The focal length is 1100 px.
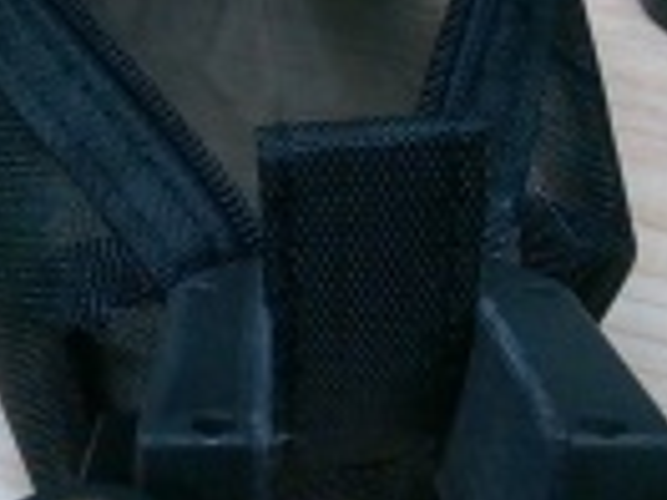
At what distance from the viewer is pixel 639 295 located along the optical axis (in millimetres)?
199

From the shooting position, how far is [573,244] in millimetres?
117

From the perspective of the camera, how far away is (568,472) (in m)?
0.07

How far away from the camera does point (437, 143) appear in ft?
0.28

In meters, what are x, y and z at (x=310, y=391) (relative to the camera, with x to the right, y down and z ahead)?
(-0.002, 0.012, 0.094)

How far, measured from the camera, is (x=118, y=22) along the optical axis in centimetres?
24.9

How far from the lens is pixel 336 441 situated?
97 millimetres

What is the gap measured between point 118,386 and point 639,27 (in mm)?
192

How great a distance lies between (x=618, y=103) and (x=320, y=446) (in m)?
0.16

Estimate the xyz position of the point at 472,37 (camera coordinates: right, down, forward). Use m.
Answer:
(0.014, -0.022, 0.119)

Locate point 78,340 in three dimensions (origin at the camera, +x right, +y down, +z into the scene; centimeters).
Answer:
(-2.5, 0.9, 10.4)

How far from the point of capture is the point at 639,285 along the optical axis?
0.20m

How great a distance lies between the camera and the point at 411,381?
0.313ft

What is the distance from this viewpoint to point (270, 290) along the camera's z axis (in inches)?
3.58
